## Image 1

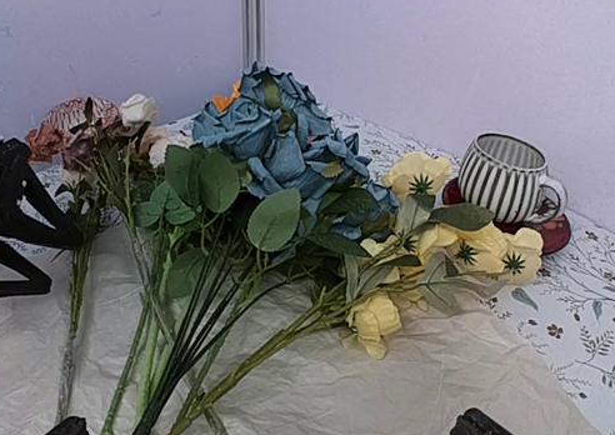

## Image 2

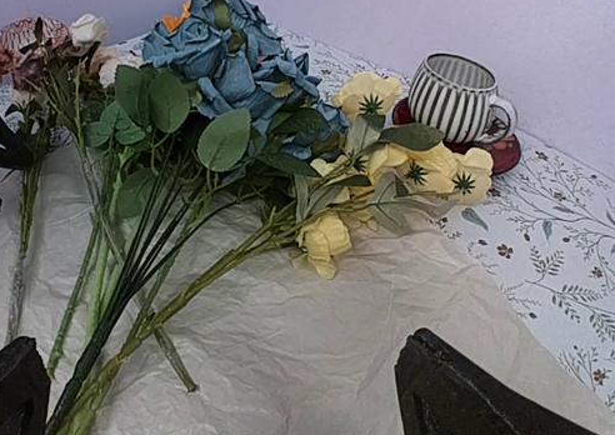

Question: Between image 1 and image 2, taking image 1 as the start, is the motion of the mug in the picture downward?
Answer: no

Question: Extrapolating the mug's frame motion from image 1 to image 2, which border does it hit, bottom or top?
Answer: top

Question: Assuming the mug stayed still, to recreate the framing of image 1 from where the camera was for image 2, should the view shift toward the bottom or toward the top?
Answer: toward the top

